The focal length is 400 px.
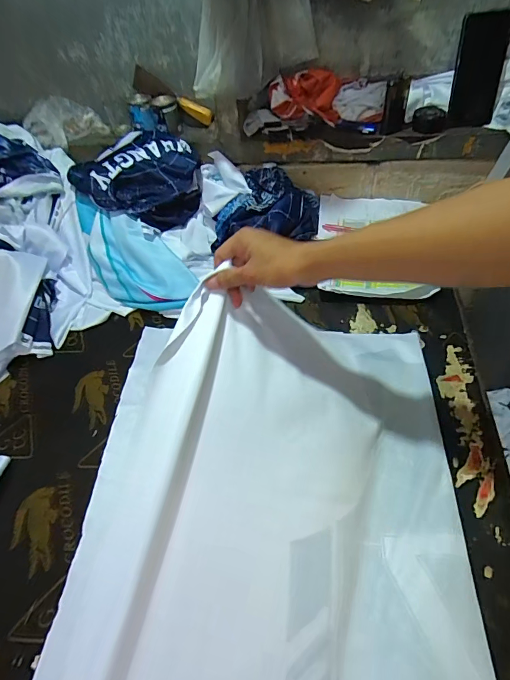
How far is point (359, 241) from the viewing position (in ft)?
1.350

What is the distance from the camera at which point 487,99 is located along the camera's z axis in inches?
28.39

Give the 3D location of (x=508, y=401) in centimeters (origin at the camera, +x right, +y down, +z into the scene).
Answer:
(73.4, 17.7, 114.7)

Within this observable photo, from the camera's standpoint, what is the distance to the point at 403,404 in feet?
1.866

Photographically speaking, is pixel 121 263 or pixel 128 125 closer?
pixel 121 263

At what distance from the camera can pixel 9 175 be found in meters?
0.717

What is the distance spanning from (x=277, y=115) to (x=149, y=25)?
270mm

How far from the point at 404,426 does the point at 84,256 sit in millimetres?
652

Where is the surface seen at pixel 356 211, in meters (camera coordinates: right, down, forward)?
(0.217, -0.274, 0.844)

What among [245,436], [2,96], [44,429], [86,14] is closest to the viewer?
[245,436]

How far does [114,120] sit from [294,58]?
0.385 metres

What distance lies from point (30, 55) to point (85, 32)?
13.4cm

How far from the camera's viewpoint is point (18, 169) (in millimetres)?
742

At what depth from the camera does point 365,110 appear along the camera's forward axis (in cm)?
78.0

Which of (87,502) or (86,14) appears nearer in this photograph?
(87,502)

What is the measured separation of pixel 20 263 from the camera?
692 mm

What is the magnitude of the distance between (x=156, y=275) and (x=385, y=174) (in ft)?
1.678

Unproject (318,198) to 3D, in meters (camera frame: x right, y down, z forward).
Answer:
(0.135, -0.301, 0.841)

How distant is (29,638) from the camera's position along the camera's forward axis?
0.442 meters

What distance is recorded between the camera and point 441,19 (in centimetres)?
67.2

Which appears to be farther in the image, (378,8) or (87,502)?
(378,8)

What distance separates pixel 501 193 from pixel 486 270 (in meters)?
0.063

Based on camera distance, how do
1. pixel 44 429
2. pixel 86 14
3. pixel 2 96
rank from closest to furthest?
1. pixel 44 429
2. pixel 86 14
3. pixel 2 96
